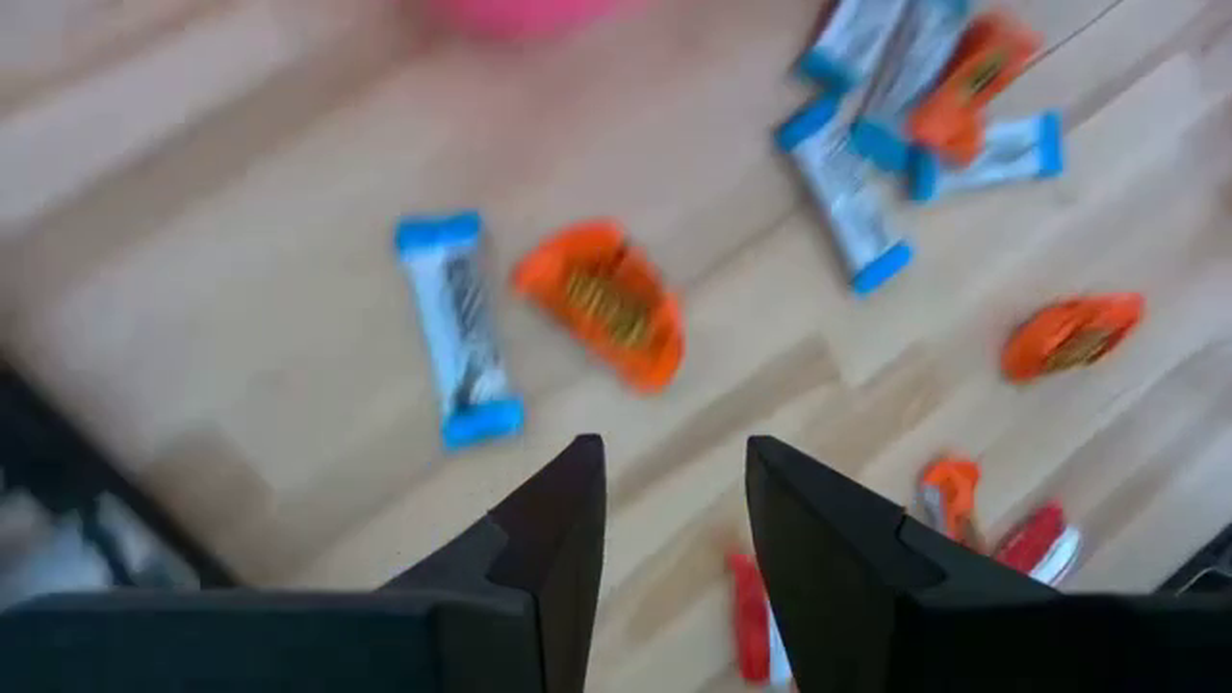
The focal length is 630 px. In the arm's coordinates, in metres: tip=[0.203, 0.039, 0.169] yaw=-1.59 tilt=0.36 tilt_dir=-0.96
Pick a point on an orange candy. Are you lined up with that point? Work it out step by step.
Orange candy: at (601, 307)
Going straight down, the gripper lands at: (529, 342)
Offset right in the image ≈ 0.029 m
Offset up in the image ≈ 0.017 m
Image right, in the arm's axes = (cos(yaw), sin(yaw)) = (cos(-1.59), sin(-1.59)) = (-0.019, -1.000)
Image up, in the arm's axes = (-sin(yaw), cos(yaw)) = (1.000, -0.019)
Move = offset right × image right + offset up × image up = 0.029 × (-0.019, -1.000) + 0.017 × (1.000, -0.019) = (0.016, -0.029) m
Goal = tip + move = (0.203, 0.039) + (0.016, -0.029) = (0.219, 0.010) m
Length of the move = √(0.016² + (-0.029)²) = 0.033 m
Lined up (within 0.02 m)? 0.033 ≥ 0.02, so no
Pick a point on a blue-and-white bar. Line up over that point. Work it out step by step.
Blue-and-white bar: at (459, 330)
Going straight down, the gripper lands at: (529, 342)
Offset right in the image ≈ -0.030 m
Offset up in the image ≈ 0.007 m
Image right, in the arm's axes = (cos(yaw), sin(yaw)) = (cos(-1.59), sin(-1.59)) = (-0.019, -1.000)
Image up, in the arm's axes = (-sin(yaw), cos(yaw)) = (1.000, -0.019)
Move = offset right × image right + offset up × image up = -0.030 × (-0.019, -1.000) + 0.007 × (1.000, -0.019) = (0.008, 0.030) m
Goal = tip + move = (0.203, 0.039) + (0.008, 0.030) = (0.211, 0.069) m
Length of the move = √(0.008² + 0.030²) = 0.031 m
Already lined up (within 0.02 m)? 0.031 ≥ 0.02, so no
